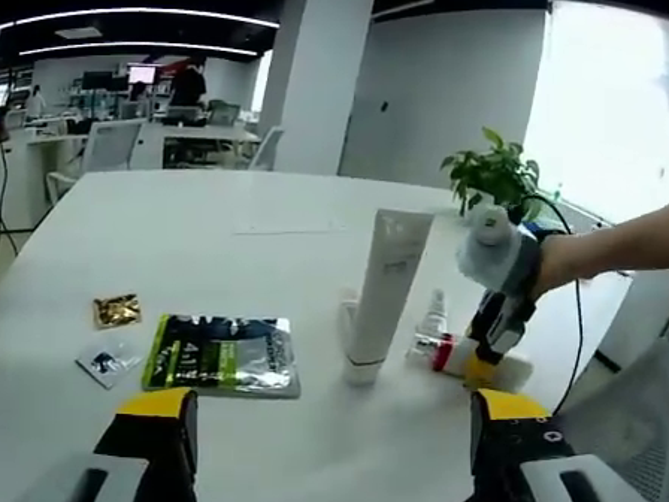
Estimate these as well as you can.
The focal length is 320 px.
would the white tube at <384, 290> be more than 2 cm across Yes.
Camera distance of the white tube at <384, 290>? It's about 270 mm away.
